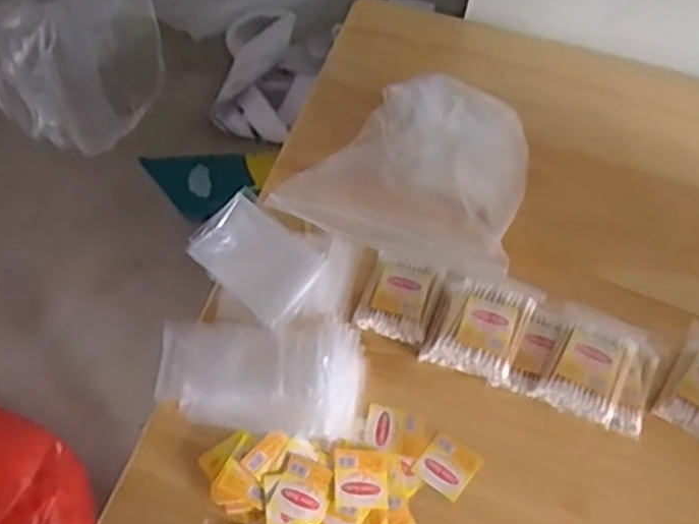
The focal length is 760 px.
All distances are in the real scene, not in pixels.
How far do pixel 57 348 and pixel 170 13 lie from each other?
73.2 centimetres

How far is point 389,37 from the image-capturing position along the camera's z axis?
78.4cm

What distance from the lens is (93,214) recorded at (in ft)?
4.254

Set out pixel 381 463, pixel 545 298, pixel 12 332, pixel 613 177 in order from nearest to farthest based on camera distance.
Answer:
pixel 381 463, pixel 545 298, pixel 613 177, pixel 12 332

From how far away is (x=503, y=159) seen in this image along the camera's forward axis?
0.652 m

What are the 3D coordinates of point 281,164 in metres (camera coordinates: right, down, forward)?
(-0.064, -0.087, 0.708)

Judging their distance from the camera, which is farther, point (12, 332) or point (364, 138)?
point (12, 332)

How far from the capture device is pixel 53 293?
1.239 metres

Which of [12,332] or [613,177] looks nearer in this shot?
[613,177]

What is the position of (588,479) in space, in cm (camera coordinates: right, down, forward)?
(17.7, 16.2, 55.7)

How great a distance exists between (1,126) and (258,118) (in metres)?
0.455

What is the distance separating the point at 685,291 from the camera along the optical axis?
66.0 cm

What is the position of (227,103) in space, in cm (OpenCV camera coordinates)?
(-22.6, -28.6, 142.3)

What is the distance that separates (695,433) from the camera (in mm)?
575

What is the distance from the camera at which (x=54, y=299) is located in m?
1.236

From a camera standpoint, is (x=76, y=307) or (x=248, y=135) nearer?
(x=76, y=307)

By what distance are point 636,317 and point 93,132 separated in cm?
101.4

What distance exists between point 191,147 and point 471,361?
0.941 metres

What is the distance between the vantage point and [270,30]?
1.491 meters

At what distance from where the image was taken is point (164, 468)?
1.755ft

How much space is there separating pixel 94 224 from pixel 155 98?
0.897 feet

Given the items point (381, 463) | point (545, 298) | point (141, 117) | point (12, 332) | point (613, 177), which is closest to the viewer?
point (381, 463)

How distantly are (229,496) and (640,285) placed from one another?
38.8cm
